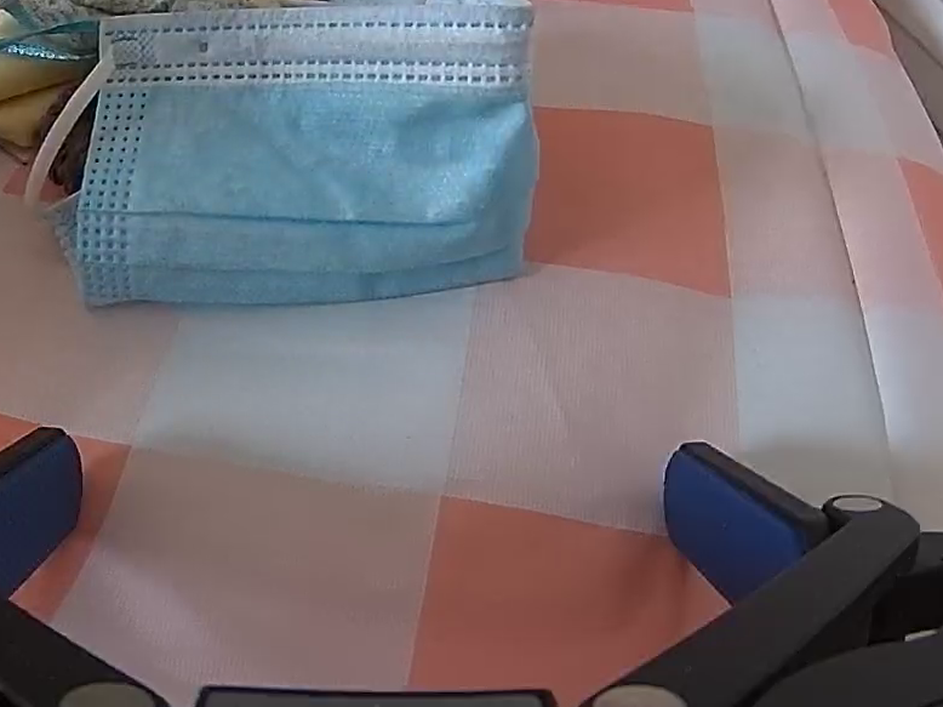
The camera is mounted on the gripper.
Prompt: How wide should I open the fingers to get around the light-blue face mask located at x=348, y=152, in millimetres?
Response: 57 mm

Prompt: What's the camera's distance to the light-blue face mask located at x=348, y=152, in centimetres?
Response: 16.5 cm

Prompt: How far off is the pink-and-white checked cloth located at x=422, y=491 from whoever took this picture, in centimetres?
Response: 14.9 cm

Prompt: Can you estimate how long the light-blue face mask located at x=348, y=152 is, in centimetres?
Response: 8.3 cm

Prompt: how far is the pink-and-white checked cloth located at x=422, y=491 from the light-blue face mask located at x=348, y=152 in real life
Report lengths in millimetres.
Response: 62 mm

